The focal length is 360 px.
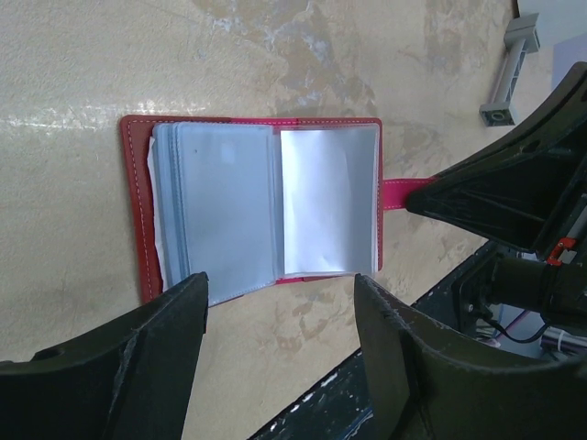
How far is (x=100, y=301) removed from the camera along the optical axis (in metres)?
0.165

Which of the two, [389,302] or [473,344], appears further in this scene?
[389,302]

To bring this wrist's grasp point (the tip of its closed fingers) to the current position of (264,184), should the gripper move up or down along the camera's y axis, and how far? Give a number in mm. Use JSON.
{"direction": "up", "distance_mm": 46}

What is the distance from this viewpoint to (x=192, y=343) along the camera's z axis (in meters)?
0.124

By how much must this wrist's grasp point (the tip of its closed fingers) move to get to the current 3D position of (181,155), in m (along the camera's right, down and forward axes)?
(-0.048, -0.056, 0.020)

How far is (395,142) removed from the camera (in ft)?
1.005

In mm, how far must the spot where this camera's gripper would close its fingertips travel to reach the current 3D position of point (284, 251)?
72

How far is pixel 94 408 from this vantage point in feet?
0.210

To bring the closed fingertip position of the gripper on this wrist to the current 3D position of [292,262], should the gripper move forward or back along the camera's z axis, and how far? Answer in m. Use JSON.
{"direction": "forward", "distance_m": 0.076}

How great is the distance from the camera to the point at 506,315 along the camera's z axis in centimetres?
53.6

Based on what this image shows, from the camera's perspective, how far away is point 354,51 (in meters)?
0.258

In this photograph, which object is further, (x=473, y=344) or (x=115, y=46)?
(x=115, y=46)

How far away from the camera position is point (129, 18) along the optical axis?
0.159m

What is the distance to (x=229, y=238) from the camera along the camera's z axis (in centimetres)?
19.0

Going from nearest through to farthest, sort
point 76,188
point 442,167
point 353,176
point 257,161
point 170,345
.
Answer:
point 170,345 < point 76,188 < point 257,161 < point 353,176 < point 442,167

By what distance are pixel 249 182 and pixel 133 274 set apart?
0.075 metres

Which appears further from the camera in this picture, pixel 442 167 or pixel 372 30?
pixel 442 167

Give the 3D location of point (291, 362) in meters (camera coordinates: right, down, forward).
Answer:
(-0.006, 0.100, 0.255)

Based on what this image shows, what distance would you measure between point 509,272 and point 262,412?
13.84 inches

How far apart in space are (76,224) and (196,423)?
13.5 cm

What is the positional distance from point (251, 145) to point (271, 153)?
15 mm

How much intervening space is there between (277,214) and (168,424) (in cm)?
13.0

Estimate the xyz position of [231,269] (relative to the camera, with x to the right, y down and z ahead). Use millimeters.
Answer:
(-37, 25, 193)

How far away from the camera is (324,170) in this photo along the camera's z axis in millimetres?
217

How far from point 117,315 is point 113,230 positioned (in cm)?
4.2

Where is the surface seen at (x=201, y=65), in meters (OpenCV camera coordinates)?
(-0.051, -0.081, 0.184)

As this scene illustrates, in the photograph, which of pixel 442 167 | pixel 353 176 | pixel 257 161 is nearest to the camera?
pixel 257 161
